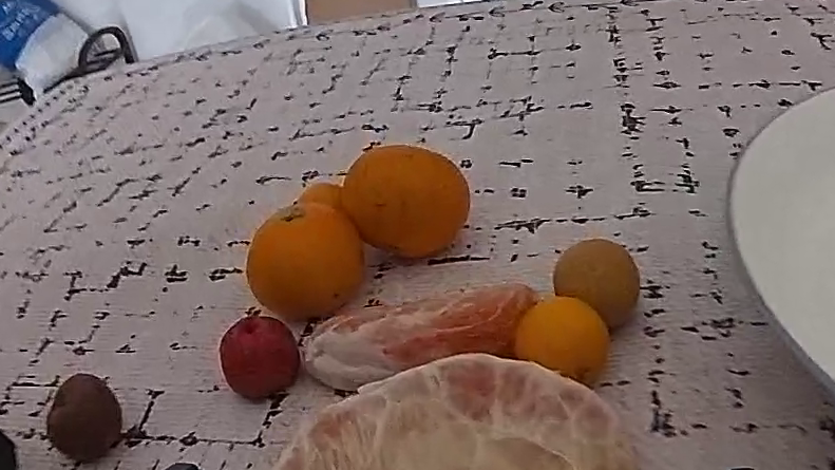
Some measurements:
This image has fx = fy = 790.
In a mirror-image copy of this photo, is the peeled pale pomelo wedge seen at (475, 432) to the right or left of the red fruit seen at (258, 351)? Left.
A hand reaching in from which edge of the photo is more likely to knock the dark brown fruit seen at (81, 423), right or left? Left.
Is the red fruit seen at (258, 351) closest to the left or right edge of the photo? Left.
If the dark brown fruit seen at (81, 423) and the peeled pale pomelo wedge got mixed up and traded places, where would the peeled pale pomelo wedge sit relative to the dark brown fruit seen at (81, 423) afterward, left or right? Left.
